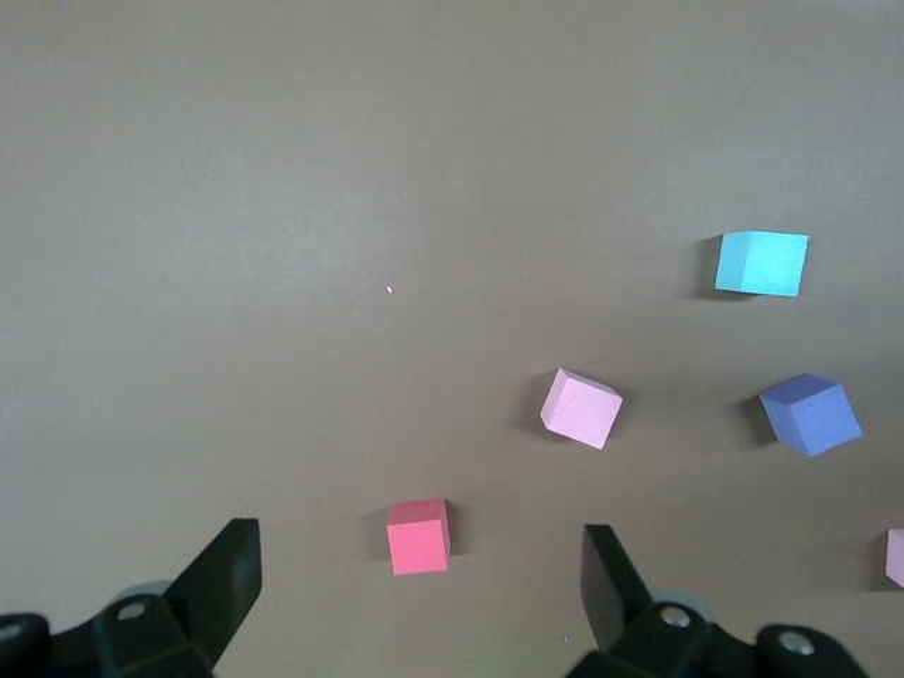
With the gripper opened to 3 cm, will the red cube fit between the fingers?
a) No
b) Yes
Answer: a)
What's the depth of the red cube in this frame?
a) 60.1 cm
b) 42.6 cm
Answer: a)
